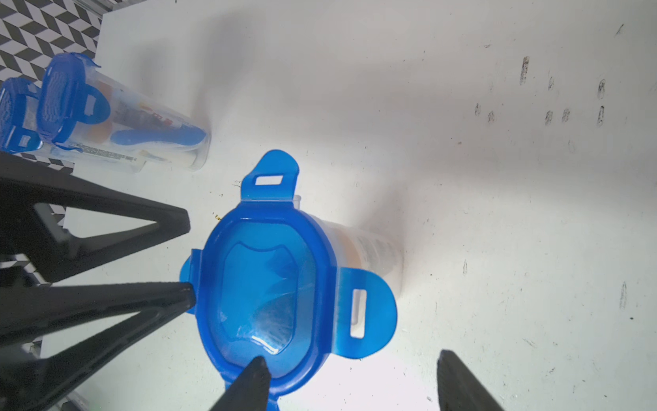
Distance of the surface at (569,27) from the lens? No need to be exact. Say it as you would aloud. eight inches
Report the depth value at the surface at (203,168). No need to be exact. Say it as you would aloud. fifteen inches
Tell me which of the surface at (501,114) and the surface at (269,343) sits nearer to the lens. the surface at (269,343)
